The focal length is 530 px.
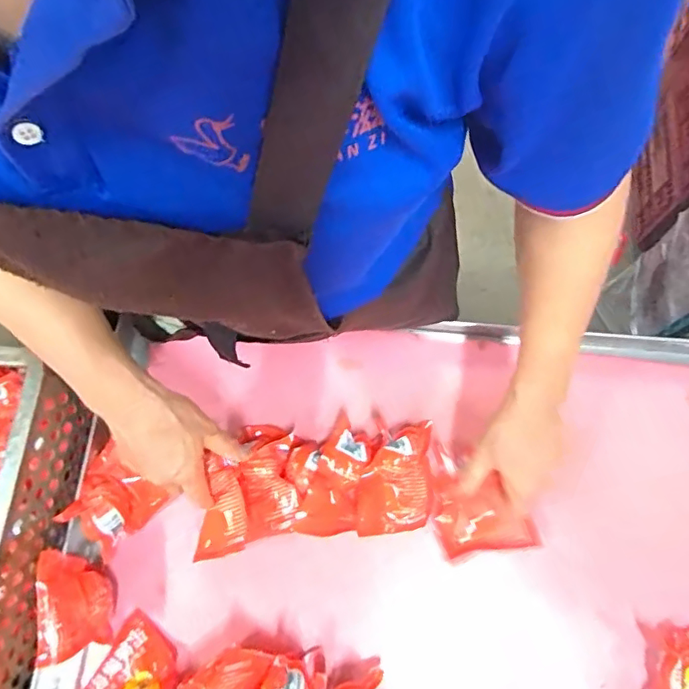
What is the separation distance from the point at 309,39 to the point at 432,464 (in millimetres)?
501

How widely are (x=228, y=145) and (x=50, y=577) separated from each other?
49.7cm

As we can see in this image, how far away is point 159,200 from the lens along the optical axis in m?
0.22

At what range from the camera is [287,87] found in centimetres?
17.6

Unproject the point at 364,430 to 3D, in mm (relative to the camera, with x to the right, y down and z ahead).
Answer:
(23, 97, 607)

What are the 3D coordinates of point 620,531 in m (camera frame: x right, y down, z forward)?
(0.298, 0.201, 0.567)

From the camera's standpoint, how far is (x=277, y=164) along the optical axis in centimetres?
20.4

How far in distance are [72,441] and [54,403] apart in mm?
65

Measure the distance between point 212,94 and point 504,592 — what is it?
57.6 centimetres

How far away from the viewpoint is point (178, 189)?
0.22 meters

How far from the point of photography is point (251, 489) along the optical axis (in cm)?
57.6

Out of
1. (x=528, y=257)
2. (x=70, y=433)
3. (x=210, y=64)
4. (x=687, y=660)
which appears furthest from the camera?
(x=70, y=433)

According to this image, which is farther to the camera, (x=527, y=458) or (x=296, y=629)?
(x=296, y=629)

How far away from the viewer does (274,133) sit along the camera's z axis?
0.19m

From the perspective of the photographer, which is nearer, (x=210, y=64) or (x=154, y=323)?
(x=210, y=64)

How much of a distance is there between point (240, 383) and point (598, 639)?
47.0 cm

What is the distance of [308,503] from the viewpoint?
552mm

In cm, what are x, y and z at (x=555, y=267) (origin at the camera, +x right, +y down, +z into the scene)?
(15.9, -5.8, 39.2)

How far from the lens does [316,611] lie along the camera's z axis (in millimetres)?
567

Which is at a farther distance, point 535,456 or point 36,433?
point 36,433

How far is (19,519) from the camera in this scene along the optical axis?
54.7 cm

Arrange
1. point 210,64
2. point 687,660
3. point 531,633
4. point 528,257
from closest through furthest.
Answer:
1. point 210,64
2. point 528,257
3. point 687,660
4. point 531,633

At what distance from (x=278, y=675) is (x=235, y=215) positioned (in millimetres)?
472
